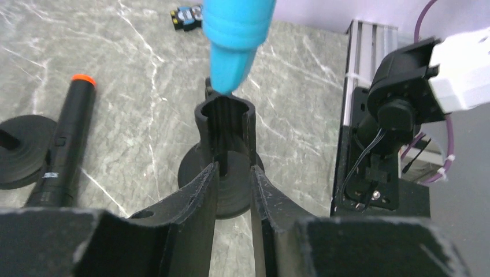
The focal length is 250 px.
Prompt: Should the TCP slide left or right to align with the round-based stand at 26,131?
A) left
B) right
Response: A

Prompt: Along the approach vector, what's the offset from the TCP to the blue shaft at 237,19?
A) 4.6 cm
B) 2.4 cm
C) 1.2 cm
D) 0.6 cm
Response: B

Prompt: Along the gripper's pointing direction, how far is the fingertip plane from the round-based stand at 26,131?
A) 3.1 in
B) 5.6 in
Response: B

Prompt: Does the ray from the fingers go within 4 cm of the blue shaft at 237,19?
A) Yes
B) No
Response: B

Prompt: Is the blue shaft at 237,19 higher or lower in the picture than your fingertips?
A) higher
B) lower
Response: A

